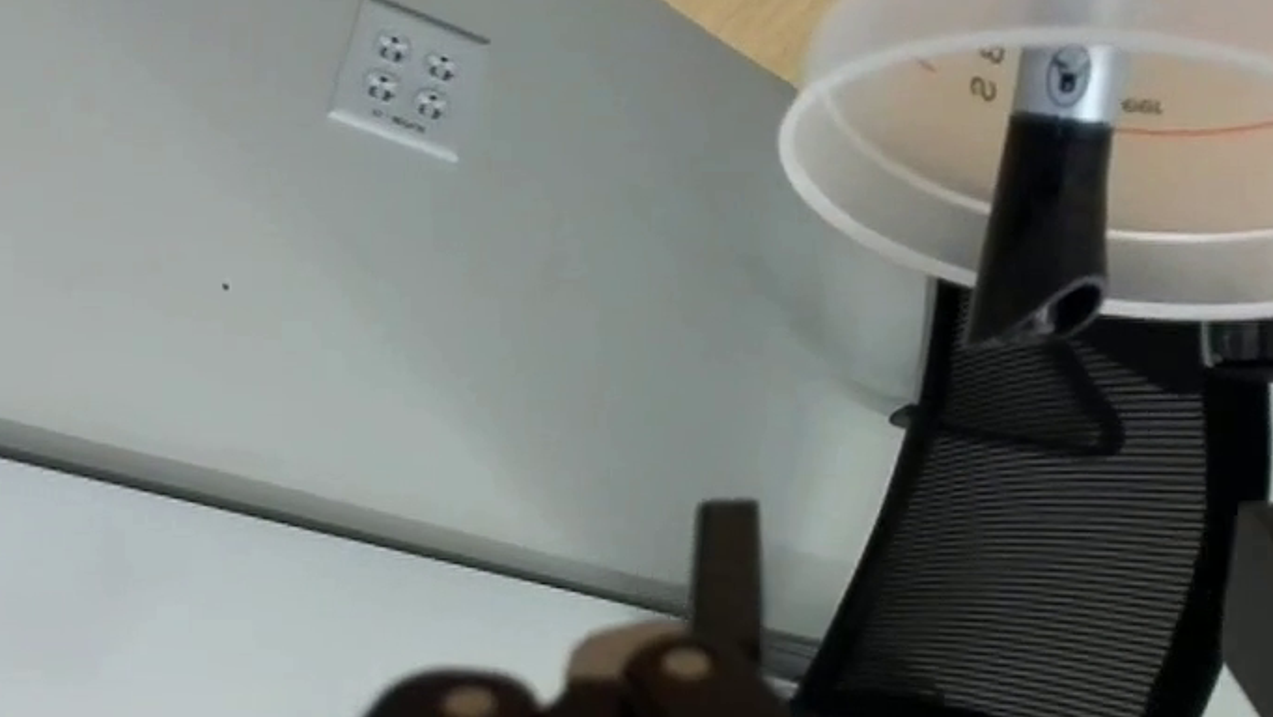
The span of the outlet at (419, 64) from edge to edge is 0.12 m.
